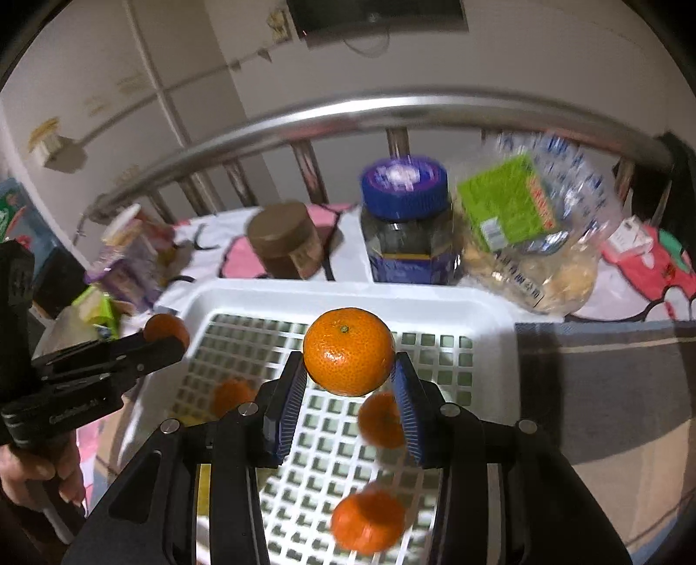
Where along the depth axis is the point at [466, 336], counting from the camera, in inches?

around 7.8in

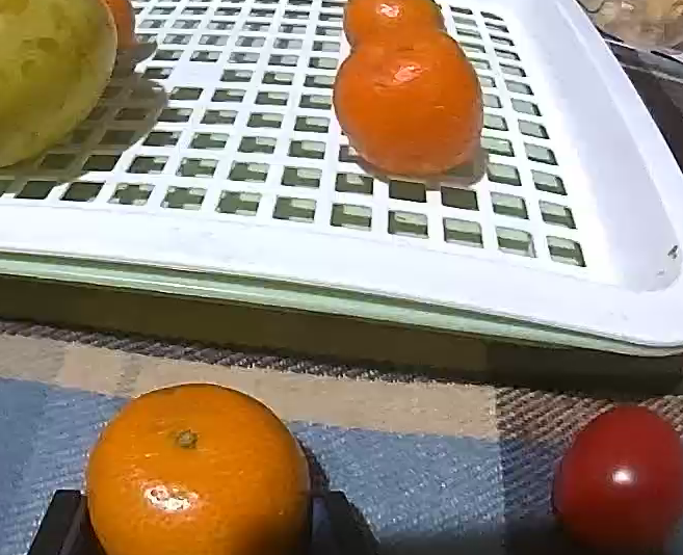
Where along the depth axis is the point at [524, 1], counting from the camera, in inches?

around 11.5in

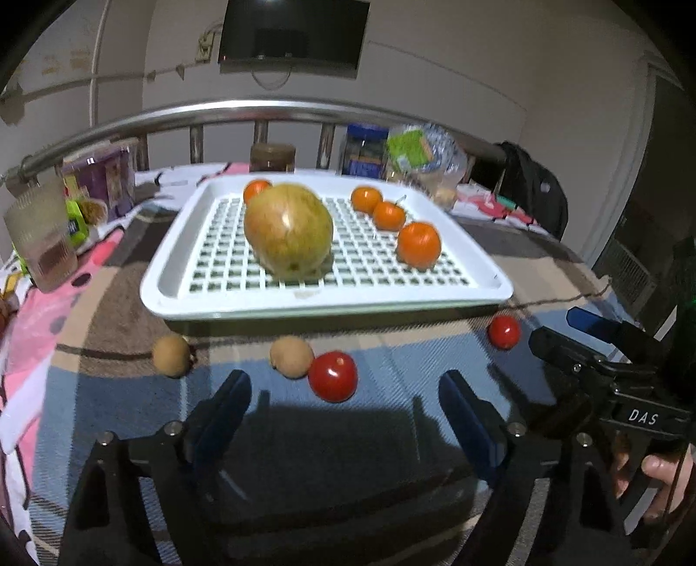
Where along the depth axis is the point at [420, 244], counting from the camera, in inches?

around 9.2in

